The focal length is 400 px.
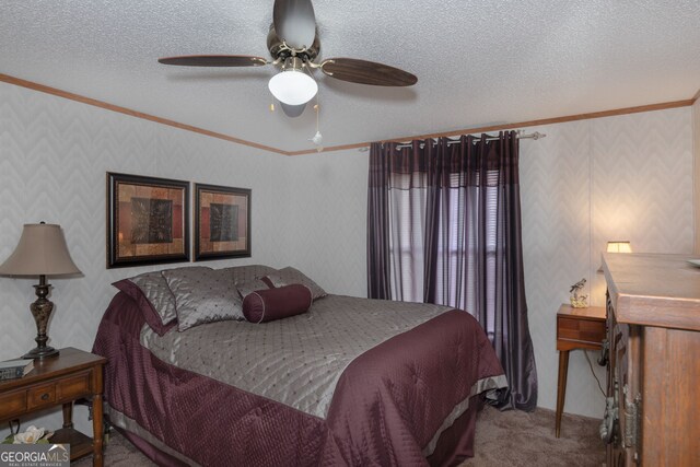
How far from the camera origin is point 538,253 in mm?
3406

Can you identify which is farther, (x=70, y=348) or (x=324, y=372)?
(x=70, y=348)

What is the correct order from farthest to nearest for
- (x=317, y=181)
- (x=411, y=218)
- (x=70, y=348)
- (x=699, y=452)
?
1. (x=317, y=181)
2. (x=411, y=218)
3. (x=70, y=348)
4. (x=699, y=452)

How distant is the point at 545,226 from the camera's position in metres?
3.38

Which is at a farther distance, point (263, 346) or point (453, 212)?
point (453, 212)

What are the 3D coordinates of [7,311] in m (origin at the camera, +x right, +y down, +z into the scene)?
(-2.08, 0.47, 2.44)

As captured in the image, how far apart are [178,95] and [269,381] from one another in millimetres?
2030

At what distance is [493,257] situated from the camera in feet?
11.3

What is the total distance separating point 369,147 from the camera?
414cm

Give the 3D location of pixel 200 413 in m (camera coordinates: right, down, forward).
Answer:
(-0.77, 0.94, 2.08)

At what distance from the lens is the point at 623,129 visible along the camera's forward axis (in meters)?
3.09

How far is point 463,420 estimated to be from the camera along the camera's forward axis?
101 inches

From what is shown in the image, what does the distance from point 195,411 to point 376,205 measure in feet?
7.97

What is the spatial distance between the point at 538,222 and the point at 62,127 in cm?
364

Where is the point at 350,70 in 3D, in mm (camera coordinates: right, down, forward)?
(2, -719, 1773)

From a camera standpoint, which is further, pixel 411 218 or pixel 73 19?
pixel 411 218

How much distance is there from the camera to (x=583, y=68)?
7.55 feet

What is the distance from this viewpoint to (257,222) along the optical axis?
4211 millimetres

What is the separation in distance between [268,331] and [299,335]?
218 mm

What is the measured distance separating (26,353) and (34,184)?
3.43ft

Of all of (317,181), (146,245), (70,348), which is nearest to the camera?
(70,348)

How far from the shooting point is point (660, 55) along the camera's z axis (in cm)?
214

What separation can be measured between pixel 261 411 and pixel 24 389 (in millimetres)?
1287
